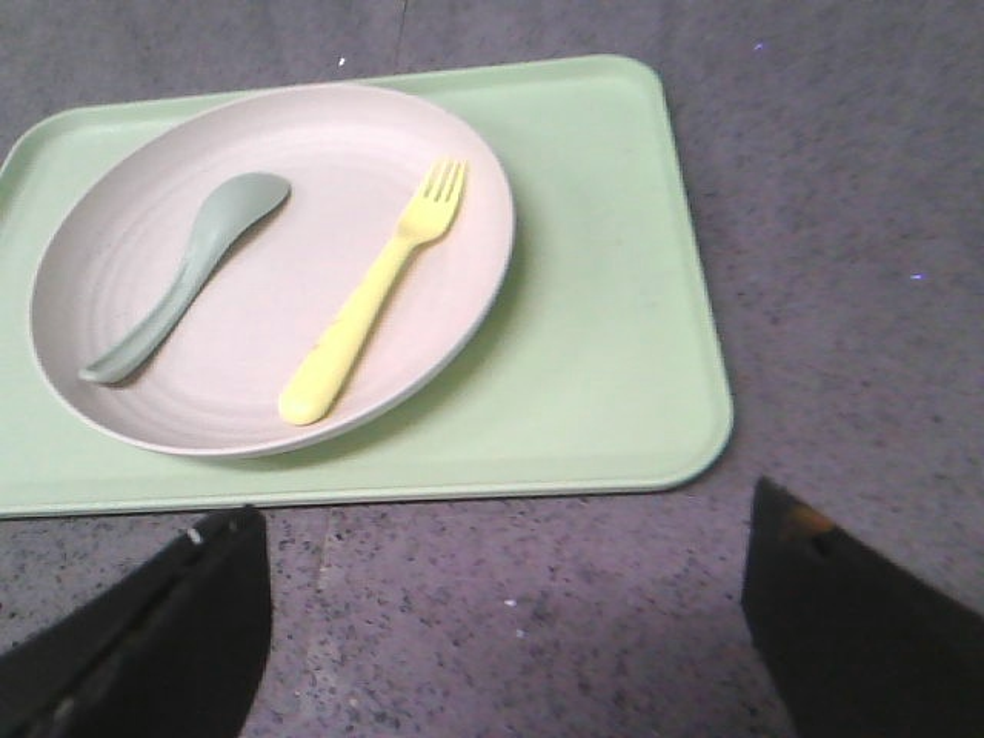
| fingertips → the plate at [354, 146] | 34.3 centimeters. |
| fingertips to the tray at [589, 383] along approach axis | 19.4 centimeters. |
| the grey-green spoon at [243, 199] left/right of gripper | Left. |
| vertical TCP jog to the grey-green spoon at [243, 199] in wrist frame | 0.8 centimeters up. |
| the grey-green spoon at [243, 199] forward separation from the gripper tips along the tool axis | 29.1 centimeters. |
| the tray at [589, 383] lateral offset from the jaws | 3.8 centimeters right. |
